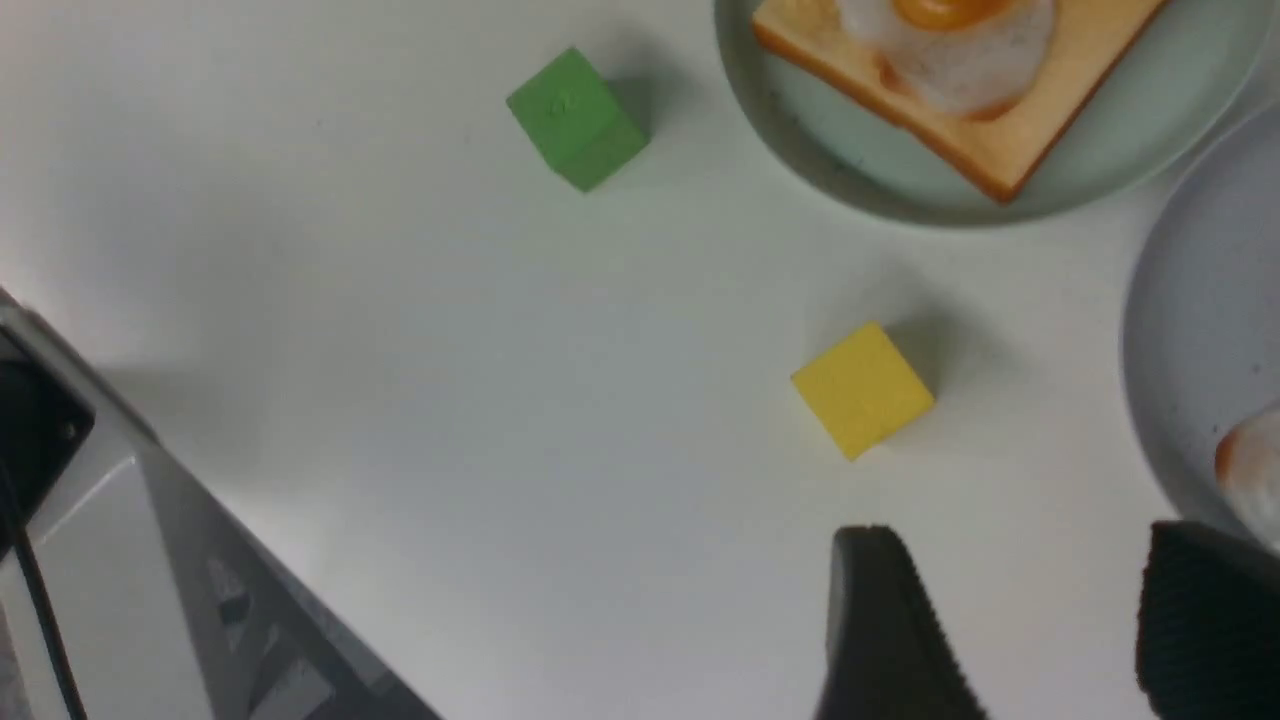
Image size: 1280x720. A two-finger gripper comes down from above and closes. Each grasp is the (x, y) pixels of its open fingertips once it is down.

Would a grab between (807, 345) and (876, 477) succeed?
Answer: Yes

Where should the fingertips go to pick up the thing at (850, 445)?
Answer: [[801, 440], [932, 346]]

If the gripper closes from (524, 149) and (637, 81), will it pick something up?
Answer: Yes

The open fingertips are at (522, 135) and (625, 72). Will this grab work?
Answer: Yes

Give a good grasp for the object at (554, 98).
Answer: [[533, 173], [645, 85]]

